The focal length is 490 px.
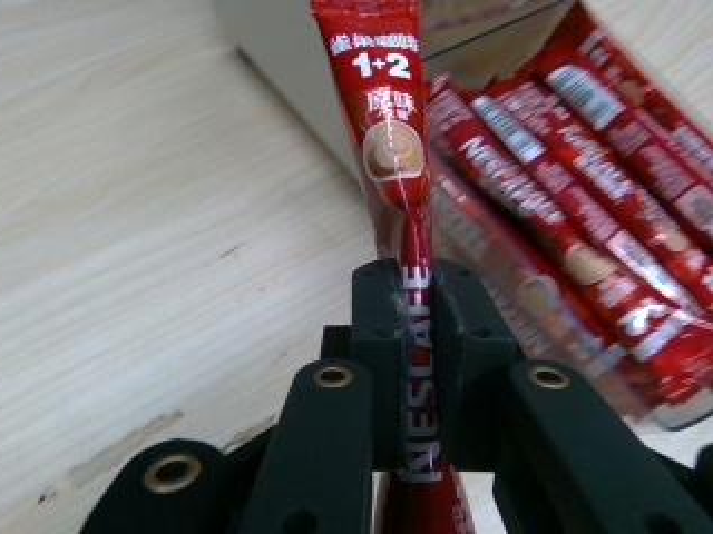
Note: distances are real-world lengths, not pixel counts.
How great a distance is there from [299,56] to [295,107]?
0.035 m

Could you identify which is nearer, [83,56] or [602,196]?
[602,196]

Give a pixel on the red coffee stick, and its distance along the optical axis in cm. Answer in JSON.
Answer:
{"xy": [402, 201], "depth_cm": 9.8}

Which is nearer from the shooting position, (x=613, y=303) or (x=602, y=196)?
(x=613, y=303)

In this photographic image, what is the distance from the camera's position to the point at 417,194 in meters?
0.099

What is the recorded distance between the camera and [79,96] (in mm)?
276

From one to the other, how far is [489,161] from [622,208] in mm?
61

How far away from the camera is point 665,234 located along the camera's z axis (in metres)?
0.188

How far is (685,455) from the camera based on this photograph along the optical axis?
0.667 feet

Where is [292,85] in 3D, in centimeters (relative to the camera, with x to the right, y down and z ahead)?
(-3.4, -9.7, 25.9)

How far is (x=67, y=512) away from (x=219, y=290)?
0.102m

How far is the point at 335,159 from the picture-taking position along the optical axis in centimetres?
26.7

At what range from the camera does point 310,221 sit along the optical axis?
0.247 m

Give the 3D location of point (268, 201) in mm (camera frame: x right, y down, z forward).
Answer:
(-45, -34, 251)

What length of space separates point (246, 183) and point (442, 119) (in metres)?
0.114

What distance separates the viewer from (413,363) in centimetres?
9.5

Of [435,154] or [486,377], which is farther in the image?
[435,154]

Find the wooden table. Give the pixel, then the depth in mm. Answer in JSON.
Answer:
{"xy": [63, 223], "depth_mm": 236}

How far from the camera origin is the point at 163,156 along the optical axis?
260 mm
